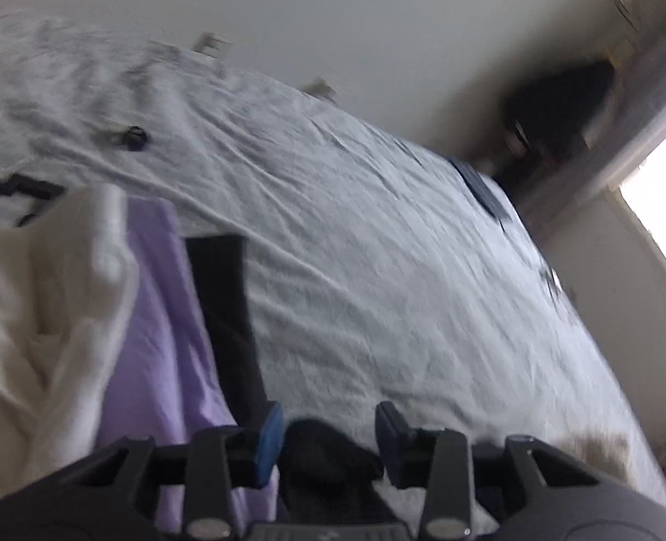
Question: Guess how far the lilac garment located at (158, 323) is from the lens.
[a] 51 mm
[b] 91 mm
[c] 293 mm
[d] 163 mm
Answer: [d] 163 mm

Question: Would the black garment located at (224, 301) be more than 500 mm from the camera in this shot?
[a] Yes
[b] No
Answer: [b] No

Question: Looking at this photo, is the black strap located at (0, 186) farther from the camera than the white garment located at (5, 339)?
[a] Yes
[b] No
Answer: [a] Yes

Question: Next, the distance between the dark bag located at (562, 105) and the black strap located at (0, 186).
[a] 2329 mm
[b] 1437 mm
Answer: [a] 2329 mm

Question: For the log: distance between pixel (560, 396) and the beige plush toy located at (600, 449)?
[a] 161 mm
[b] 225 mm
[c] 315 mm
[d] 115 mm
Answer: [b] 225 mm

